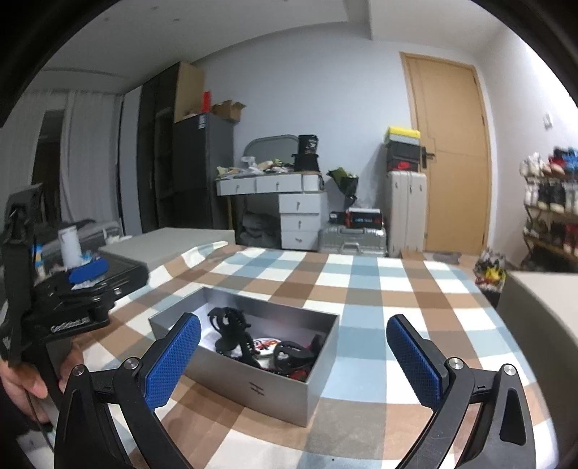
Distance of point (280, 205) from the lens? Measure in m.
The camera is 1.80 meters from point (280, 205).

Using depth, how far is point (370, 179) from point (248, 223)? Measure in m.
It comes to 1.25 meters.

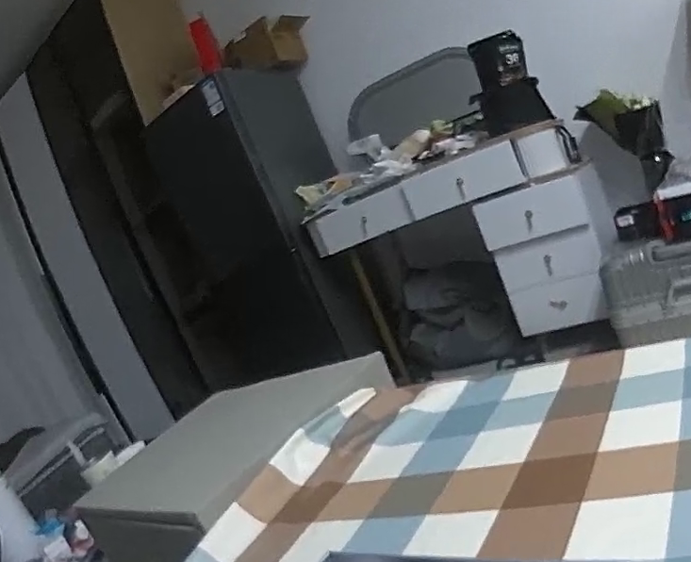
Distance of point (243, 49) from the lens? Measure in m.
The camera is 2.41 meters from point (243, 49).

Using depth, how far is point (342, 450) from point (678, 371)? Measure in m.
It comes to 0.36 meters.

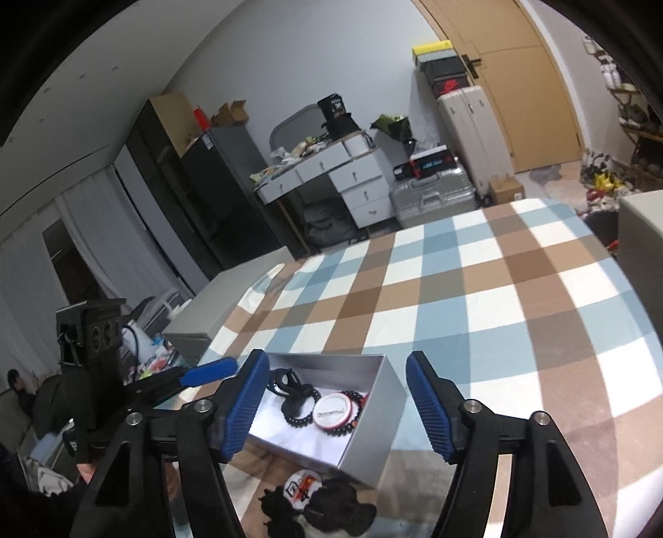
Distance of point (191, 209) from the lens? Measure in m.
The camera is 2.27 meters from point (191, 209).

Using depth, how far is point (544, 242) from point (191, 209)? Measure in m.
It comes to 2.81 meters.

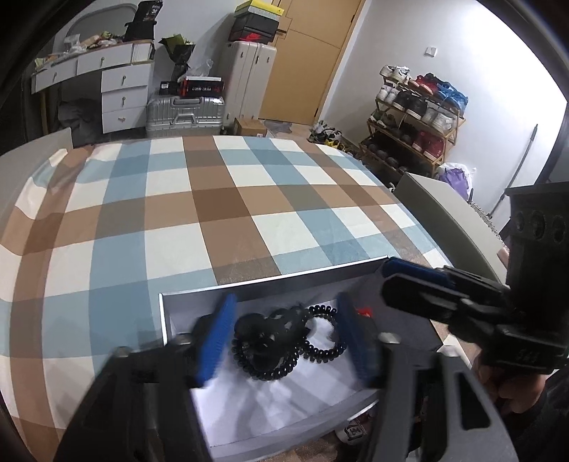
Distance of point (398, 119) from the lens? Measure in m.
The camera is 1.31 meters from point (398, 119).

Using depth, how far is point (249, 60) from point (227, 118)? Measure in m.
It comes to 0.46 meters.

